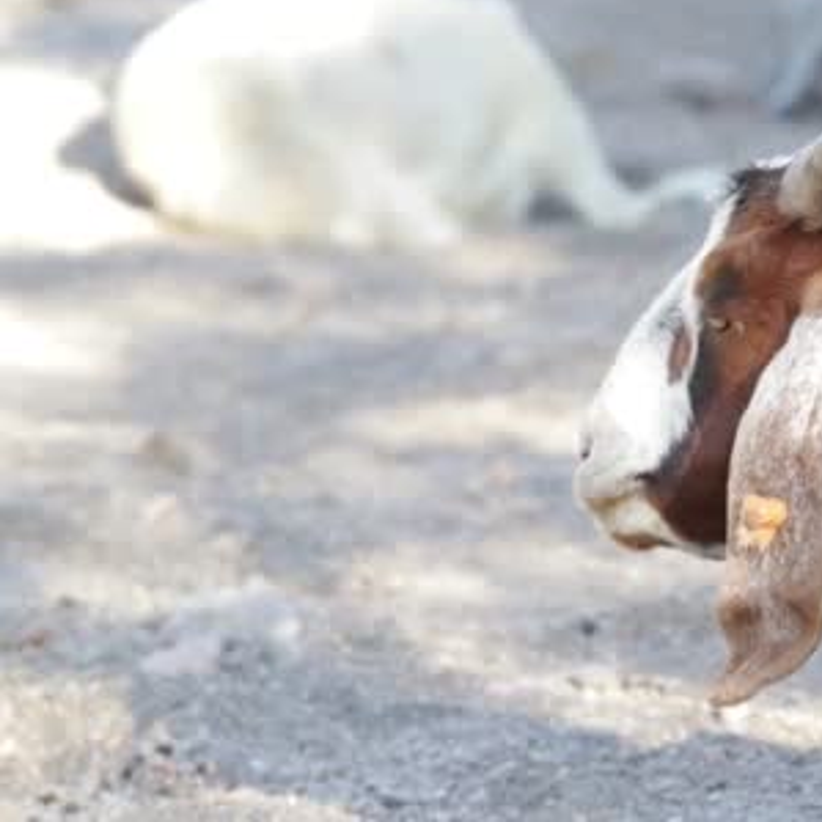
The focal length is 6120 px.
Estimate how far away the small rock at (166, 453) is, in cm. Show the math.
Edges: (136, 448), (191, 467)
Real span ≈ 12.3 cm
Apparent span = sqrt((191 - 136)^2 + (467 - 448)^2) = 58 px
Distance = focal length * real span / apparent span = 6120 * 12.3 / 58 = 1297.9 cm
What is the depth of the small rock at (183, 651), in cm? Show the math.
Edges: (140, 663), (224, 649)
Real span ≈ 14.4 cm
Apparent span = sqrt((224 - 140)^2 + (663 - 649)^2) = 85 px
Distance = focal length * real span / apparent span = 6120 * 14.4 / 85 = 1036.8 cm
